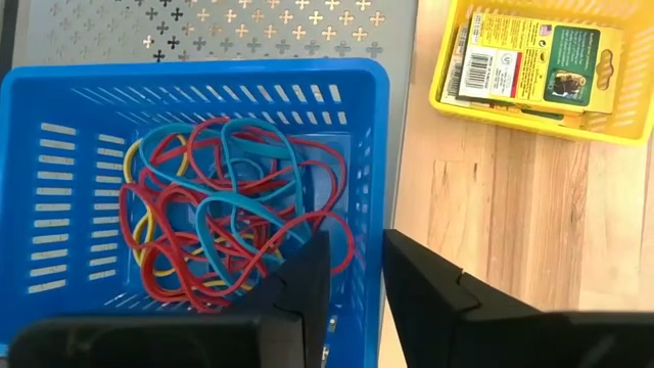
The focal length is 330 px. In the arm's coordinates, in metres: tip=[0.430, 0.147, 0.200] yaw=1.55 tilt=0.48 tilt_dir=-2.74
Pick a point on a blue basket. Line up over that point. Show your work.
Blue basket: pixel (80, 108)
Going straight down, the gripper lands at: (387, 226)
Error right in the picture ≈ -0.156 m
Error up in the picture ≈ 0.068 m
Picture right, in the arm's axes = (cos(yaw), sin(yaw)) = (cos(1.55), sin(1.55)) = (0.021, 1.000)
Picture up, in the arm's axes = (-sin(yaw), cos(yaw)) = (-1.000, 0.021)
Move = error right * picture right + error up * picture up = -0.156 * (0.021, 1.000) + 0.068 * (-1.000, 0.021) = (-0.071, -0.155) m
Target = tip + move = (0.430, 0.147) + (-0.071, -0.155) = (0.359, -0.008) m
Distance to move = sqrt((-0.071)^2 + (-0.155)^2) = 0.170 m
Lined up before moving (within 0.02 m)? 0.170 >= 0.02, so no
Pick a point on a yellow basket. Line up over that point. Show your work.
Yellow basket: pixel (623, 128)
Going straight down, the gripper lands at: (387, 226)
Error right in the picture ≈ 0.176 m
Error up in the picture ≈ 0.075 m
Picture right, in the arm's axes = (cos(yaw), sin(yaw)) = (cos(1.55), sin(1.55)) = (0.021, 1.000)
Picture up, in the arm's axes = (-sin(yaw), cos(yaw)) = (-1.000, 0.021)
Move = error right * picture right + error up * picture up = 0.176 * (0.021, 1.000) + 0.075 * (-1.000, 0.021) = (-0.071, 0.178) m
Target = tip + move = (0.430, 0.147) + (-0.071, 0.178) = (0.359, 0.325) m
Distance to move = sqrt((-0.071)^2 + 0.178^2) = 0.192 m
Lined up before moving (within 0.02 m)? 0.192 >= 0.02, so no
